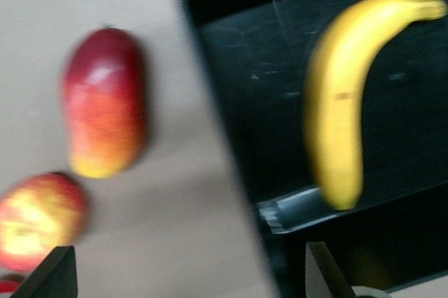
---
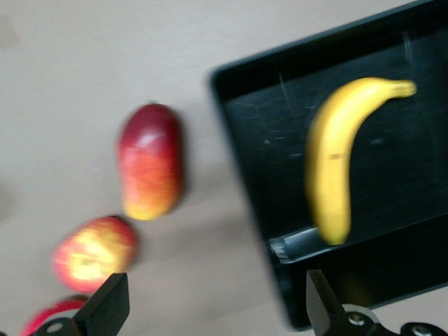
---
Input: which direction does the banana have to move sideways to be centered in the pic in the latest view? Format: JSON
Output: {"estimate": "left"}
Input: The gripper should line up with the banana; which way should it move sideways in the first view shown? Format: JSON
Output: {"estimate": "right"}
